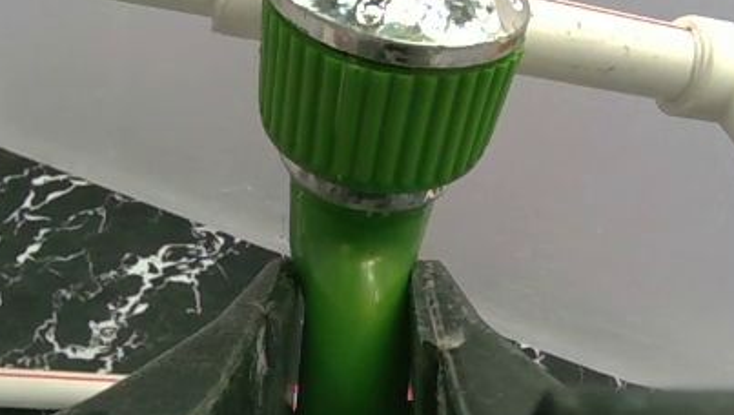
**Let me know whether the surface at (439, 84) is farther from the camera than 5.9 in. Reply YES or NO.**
NO.

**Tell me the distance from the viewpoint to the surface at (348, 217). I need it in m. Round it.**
0.12 m.

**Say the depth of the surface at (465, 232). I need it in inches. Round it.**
28 in.

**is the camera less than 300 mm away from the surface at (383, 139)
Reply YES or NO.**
YES.

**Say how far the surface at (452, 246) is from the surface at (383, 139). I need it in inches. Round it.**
25 in.

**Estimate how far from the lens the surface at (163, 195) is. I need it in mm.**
788 mm.

